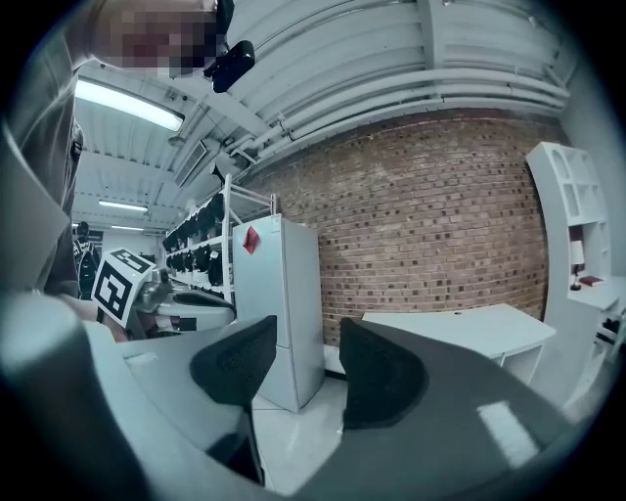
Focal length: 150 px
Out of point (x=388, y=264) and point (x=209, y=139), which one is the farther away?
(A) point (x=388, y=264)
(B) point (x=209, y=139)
B
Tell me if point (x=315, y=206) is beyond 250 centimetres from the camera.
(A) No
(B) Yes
A
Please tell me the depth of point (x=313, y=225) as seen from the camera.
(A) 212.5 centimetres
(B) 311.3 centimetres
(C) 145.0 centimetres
C
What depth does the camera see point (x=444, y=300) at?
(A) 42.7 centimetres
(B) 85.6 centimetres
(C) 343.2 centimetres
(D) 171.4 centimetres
B
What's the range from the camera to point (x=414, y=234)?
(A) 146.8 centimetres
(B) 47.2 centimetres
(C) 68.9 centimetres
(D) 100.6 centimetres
D
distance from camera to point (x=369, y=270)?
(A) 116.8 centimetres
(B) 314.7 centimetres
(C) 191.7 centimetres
A
